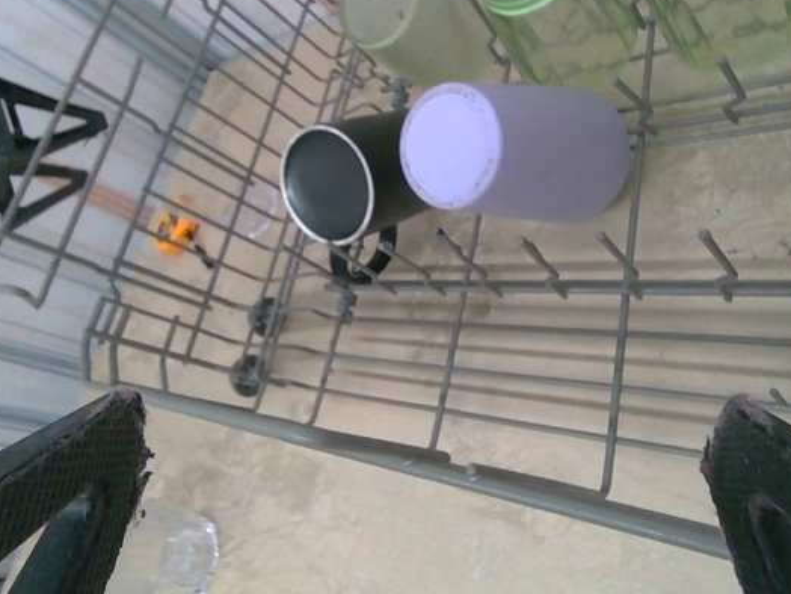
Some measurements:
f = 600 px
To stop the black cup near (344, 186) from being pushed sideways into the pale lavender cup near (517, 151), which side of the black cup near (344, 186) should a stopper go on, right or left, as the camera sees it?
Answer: right
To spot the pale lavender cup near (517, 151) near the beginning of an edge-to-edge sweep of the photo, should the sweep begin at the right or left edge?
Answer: right
